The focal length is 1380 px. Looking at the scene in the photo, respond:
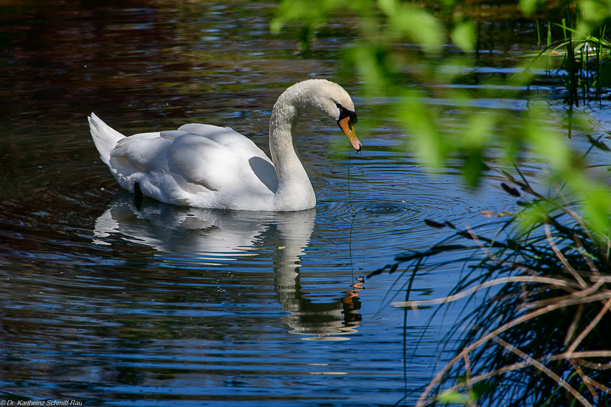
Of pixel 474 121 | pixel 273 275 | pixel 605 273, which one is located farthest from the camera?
pixel 273 275

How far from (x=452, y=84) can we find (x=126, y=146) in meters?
7.55

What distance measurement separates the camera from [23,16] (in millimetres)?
30406

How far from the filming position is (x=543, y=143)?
10.3 ft

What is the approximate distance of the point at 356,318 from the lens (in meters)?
8.50

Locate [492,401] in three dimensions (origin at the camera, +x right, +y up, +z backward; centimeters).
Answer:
(77, -82, -571)

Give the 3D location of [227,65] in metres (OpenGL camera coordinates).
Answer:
(-1.32, 2.34, -23.48)

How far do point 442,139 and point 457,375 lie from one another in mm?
2288

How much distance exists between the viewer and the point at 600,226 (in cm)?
367

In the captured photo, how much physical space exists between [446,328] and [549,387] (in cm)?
249

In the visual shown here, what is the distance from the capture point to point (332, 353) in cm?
767

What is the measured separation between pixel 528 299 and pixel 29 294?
4438mm

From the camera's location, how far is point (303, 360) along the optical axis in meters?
7.52

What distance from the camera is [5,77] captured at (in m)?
22.0

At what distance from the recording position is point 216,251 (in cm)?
1081

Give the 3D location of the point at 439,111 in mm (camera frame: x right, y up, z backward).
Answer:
(1763, 1207, -18187)

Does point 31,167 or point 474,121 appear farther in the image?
point 31,167

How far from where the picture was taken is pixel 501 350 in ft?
18.4

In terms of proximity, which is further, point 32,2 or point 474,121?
point 32,2

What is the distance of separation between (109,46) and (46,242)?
618 inches

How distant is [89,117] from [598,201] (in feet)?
39.7

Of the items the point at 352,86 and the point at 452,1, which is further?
the point at 352,86

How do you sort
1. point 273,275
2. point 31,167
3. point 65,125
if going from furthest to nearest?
point 65,125
point 31,167
point 273,275
